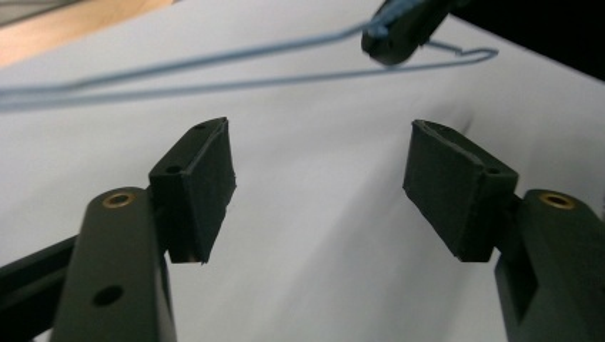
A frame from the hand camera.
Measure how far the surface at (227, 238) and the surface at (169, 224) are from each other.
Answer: About 13.9 cm, straight-line.
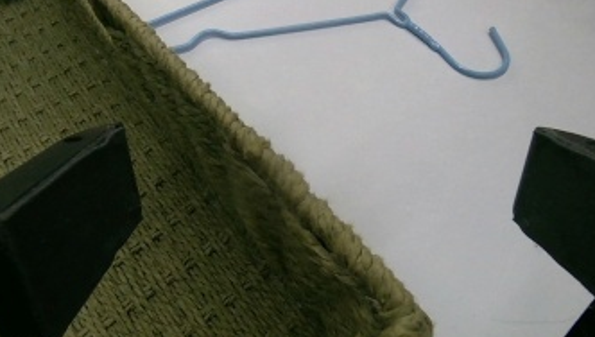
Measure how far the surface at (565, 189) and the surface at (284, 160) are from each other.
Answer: About 5.7 cm, straight-line.
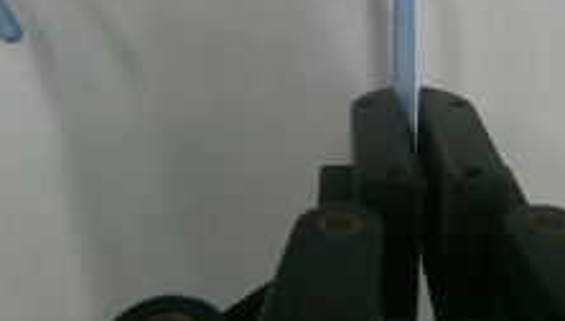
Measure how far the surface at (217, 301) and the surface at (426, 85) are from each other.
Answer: About 6.9 cm, straight-line.
